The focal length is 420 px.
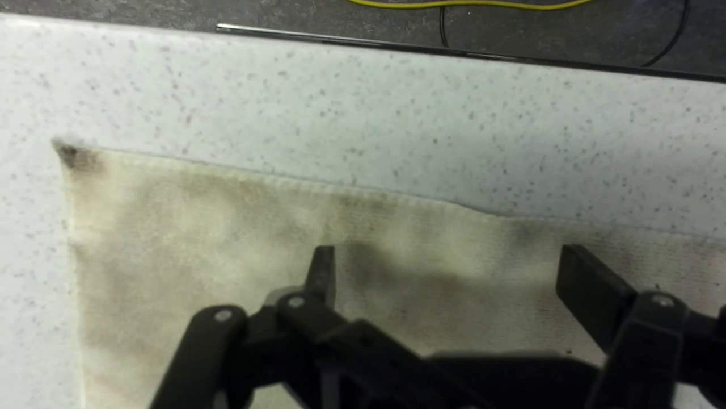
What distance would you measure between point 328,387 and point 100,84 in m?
0.14

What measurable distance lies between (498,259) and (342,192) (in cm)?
7.4

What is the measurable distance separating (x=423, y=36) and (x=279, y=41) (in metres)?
0.91

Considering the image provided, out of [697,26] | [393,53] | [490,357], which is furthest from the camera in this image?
[697,26]

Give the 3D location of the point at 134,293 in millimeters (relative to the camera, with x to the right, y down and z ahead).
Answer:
(-103, 40, 187)

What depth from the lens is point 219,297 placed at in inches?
7.37

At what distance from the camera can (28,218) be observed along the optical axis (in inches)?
6.90

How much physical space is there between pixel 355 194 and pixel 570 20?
1.02 m

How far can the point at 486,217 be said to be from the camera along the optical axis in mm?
174

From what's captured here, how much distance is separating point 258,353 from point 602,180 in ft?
0.48

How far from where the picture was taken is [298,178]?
171 millimetres

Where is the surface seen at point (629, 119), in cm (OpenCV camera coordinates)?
(10.3, -3.4, 16.2)

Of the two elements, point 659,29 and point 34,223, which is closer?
point 34,223

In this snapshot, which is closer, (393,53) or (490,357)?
(490,357)

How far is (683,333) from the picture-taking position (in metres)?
0.10

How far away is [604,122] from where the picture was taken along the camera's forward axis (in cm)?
16.3

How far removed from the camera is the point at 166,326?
0.628ft

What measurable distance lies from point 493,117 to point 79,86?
0.522ft

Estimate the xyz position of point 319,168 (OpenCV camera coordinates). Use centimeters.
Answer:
(-1.8, -1.5, 17.0)

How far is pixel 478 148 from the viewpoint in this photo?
0.17m

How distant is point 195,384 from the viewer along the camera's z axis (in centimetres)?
8.5

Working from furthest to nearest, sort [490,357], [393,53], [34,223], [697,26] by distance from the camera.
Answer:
1. [697,26]
2. [34,223]
3. [393,53]
4. [490,357]
